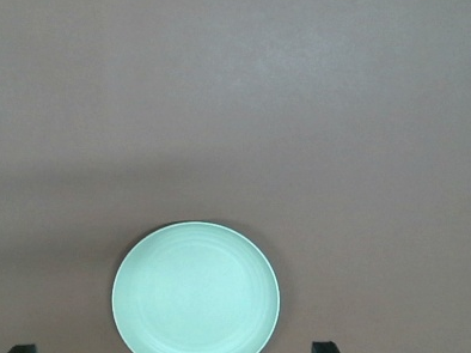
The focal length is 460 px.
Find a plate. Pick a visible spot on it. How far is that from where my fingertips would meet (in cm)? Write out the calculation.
Where the fingertips would meet: pixel (175, 351), depth ~ 16.4 cm
Plate: pixel (196, 294), depth ~ 63.4 cm
Ahead = object depth - fingertip depth = 63.4 - 16.4 = 47.0 cm
Right of the fingertips ~ -0.2 cm
Down from the fingertips ~ 9.4 cm
Total distance = sqrt(ahead**2 + right**2 + down**2) = sqrt(47.0**2 + (-0.2)**2 + 9.4**2) = 47.9 cm
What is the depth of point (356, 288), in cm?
63.6
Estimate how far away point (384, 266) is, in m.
0.630
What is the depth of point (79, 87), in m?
0.592
